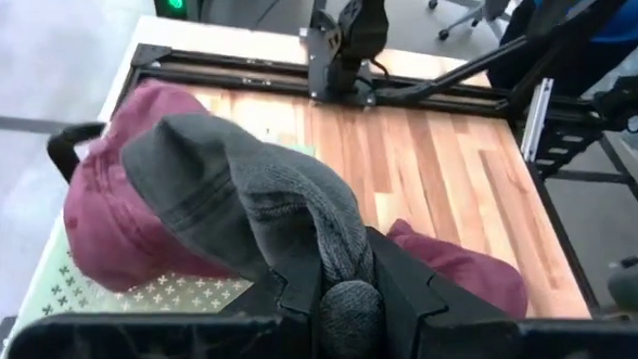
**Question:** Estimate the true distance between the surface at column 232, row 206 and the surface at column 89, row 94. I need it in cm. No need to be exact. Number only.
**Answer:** 185

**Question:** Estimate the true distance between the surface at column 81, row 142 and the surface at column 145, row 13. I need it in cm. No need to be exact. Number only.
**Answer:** 186

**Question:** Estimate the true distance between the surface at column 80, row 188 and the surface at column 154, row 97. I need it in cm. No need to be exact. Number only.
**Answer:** 11

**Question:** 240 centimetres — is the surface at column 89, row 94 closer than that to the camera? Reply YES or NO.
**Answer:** YES.

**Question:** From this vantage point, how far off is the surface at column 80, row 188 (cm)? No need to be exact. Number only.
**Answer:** 25

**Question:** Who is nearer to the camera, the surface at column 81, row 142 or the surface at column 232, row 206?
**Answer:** surface at column 232, row 206

